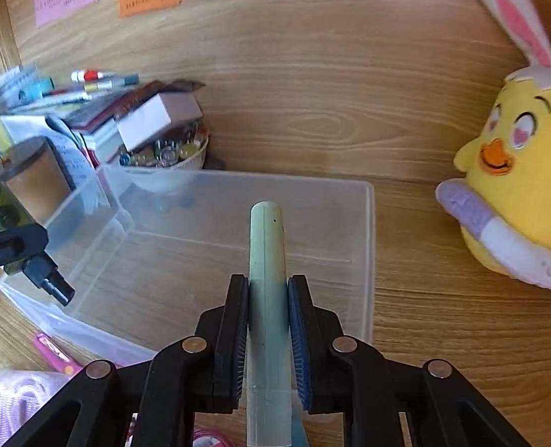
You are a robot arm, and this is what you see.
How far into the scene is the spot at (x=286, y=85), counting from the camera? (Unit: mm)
about 311 millimetres

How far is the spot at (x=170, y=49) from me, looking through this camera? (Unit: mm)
about 310 millimetres

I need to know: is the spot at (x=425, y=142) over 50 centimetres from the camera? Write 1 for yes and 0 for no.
0

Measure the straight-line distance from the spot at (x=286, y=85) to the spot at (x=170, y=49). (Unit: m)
about 0.145 metres

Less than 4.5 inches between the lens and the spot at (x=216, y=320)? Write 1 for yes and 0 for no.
1

